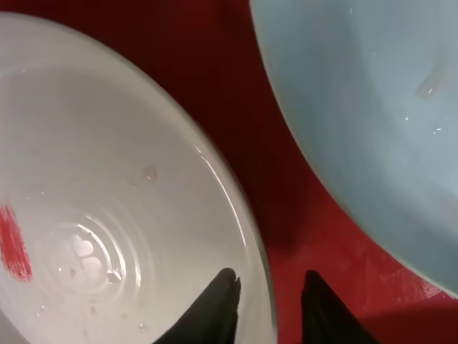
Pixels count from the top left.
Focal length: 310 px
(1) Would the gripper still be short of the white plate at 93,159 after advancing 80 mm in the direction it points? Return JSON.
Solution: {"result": false}
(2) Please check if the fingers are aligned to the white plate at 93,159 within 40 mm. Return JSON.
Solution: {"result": false}
